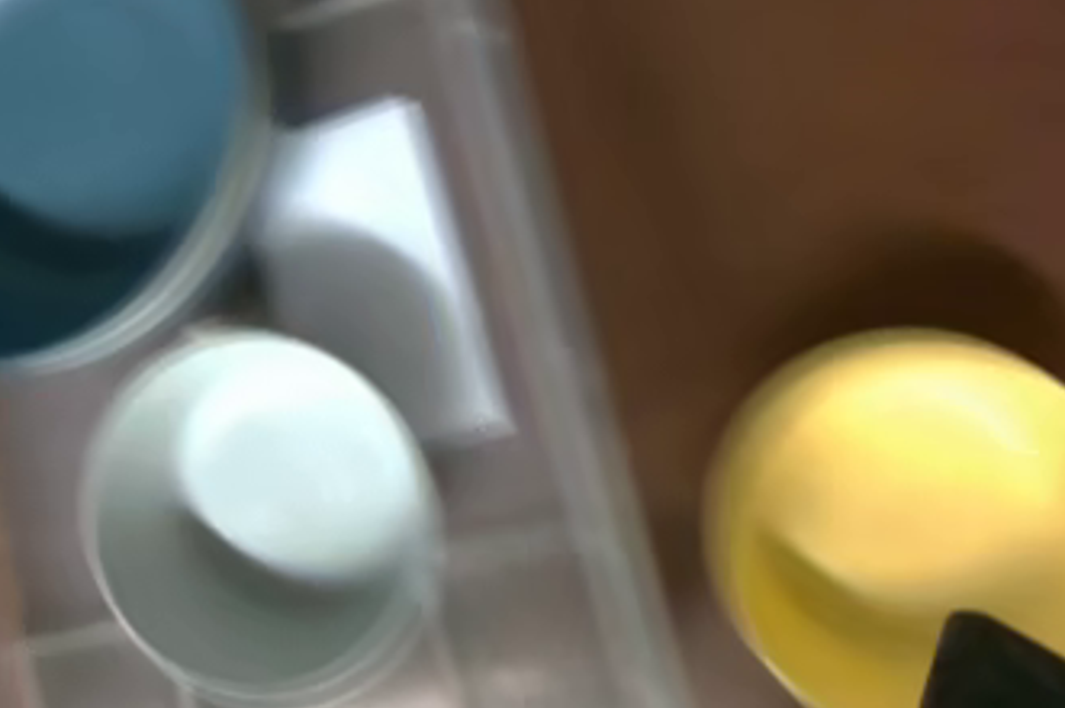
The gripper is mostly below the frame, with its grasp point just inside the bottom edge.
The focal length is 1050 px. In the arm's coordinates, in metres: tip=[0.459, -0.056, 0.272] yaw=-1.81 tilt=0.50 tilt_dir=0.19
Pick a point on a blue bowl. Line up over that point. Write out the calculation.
Blue bowl: at (11, 120)
Going straight down, the gripper lands at: (594, 418)
Error right in the image ≈ -0.206 m
Error up in the image ≈ 0.107 m
Image right, in the arm's axes = (cos(yaw), sin(yaw)) = (cos(-1.81), sin(-1.81)) = (-0.237, -0.972)
Image up, in the arm's axes = (-sin(yaw), cos(yaw)) = (0.972, -0.237)
Move = error right × image right + error up × image up = -0.206 × (-0.237, -0.972) + 0.107 × (0.972, -0.237) = (0.153, 0.175) m
Goal = tip + move = (0.459, -0.056) + (0.153, 0.175) = (0.612, 0.119) m
Distance to move = √(0.153² + 0.175²) = 0.232 m
Lined up before the move (within 0.02 m)? 0.232 ≥ 0.02, so no
